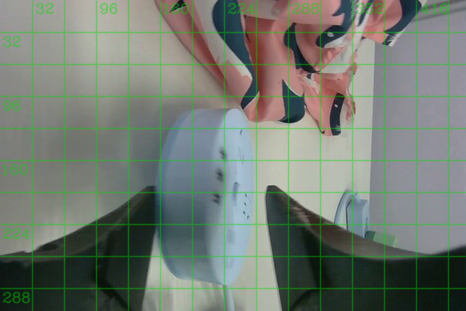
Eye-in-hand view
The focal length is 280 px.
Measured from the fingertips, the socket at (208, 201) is 22 mm away.
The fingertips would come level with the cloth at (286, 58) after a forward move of 98 mm.
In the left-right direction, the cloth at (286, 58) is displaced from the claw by 53 mm to the right.
